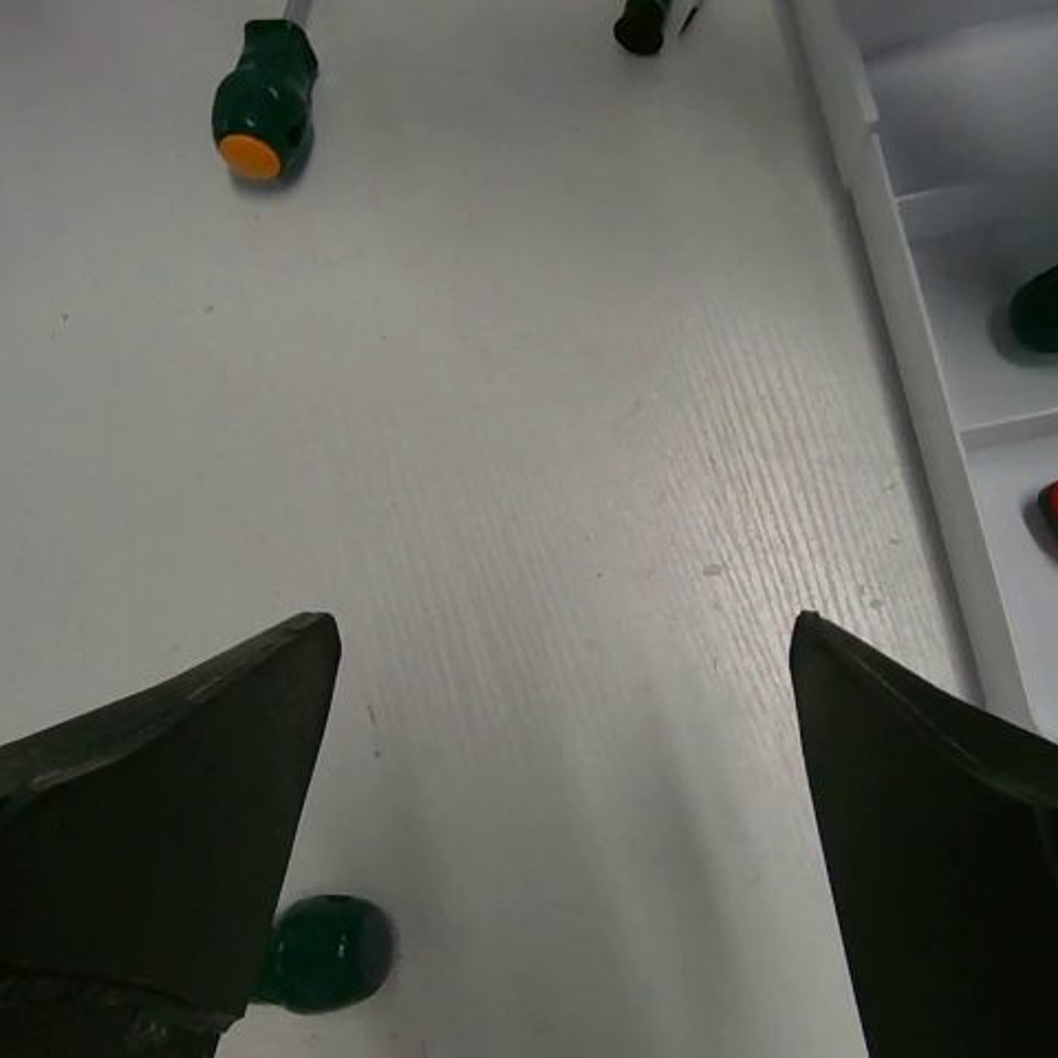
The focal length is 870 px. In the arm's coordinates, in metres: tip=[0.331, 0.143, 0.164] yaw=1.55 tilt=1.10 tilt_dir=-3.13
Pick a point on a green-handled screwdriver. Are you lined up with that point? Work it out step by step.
Green-handled screwdriver: at (261, 115)
Spot straight below the gripper: (609, 682)
Offset right in the picture: about -0.128 m
Offset up in the picture: about 0.205 m
Picture right, in the arm's axes = (cos(yaw), sin(yaw)) = (cos(1.55), sin(1.55)) = (0.021, 1.000)
Picture up, in the arm's axes = (-sin(yaw), cos(yaw)) = (-1.000, 0.021)
Move = offset right * picture right + offset up * picture up = -0.128 * (0.021, 1.000) + 0.205 * (-1.000, 0.021) = (-0.208, -0.124) m
Goal = tip + move = (0.331, 0.143) + (-0.208, -0.124) = (0.123, 0.019) m
Length of the move = sqrt((-0.208)^2 + (-0.124)^2) = 0.242 m
Lined up (within 0.02 m)? 0.242 >= 0.02, so no
